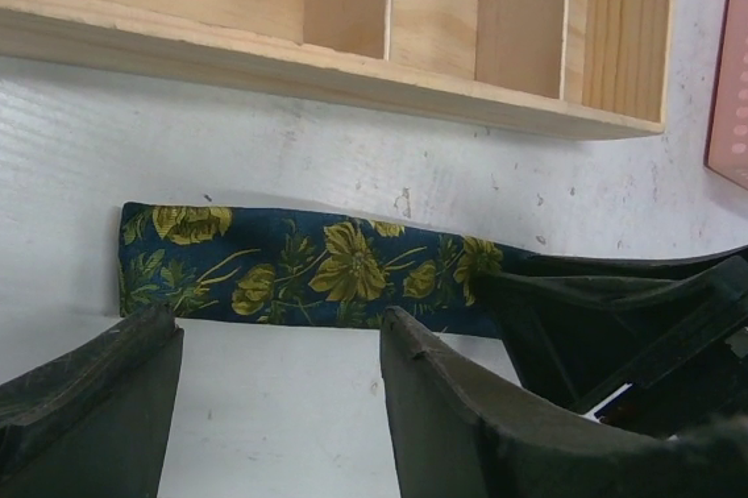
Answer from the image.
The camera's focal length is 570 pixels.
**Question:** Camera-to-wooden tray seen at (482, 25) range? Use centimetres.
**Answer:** roughly 28.3 cm

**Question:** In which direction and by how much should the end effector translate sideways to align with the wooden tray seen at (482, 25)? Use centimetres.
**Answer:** 9.6 cm right

